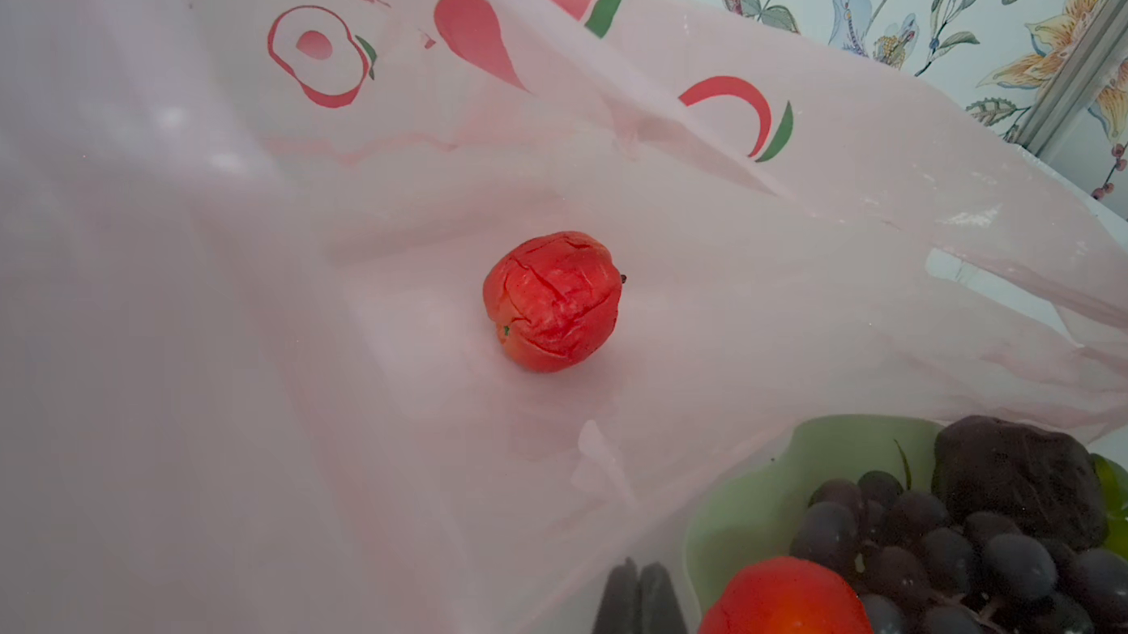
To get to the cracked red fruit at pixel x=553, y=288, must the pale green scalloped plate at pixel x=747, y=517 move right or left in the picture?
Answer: Left
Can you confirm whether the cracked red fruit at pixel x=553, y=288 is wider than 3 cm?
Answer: Yep
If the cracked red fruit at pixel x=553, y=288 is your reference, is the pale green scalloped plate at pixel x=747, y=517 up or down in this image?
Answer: Down
